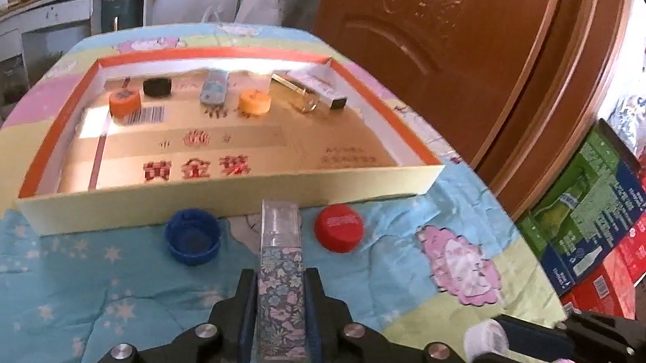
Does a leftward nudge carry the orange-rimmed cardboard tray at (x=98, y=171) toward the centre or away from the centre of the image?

away from the centre

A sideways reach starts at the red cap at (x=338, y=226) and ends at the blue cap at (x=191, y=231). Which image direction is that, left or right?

left

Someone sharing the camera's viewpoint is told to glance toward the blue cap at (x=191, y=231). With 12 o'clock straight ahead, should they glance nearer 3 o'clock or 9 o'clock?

9 o'clock

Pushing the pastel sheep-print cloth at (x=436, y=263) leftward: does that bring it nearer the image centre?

yes

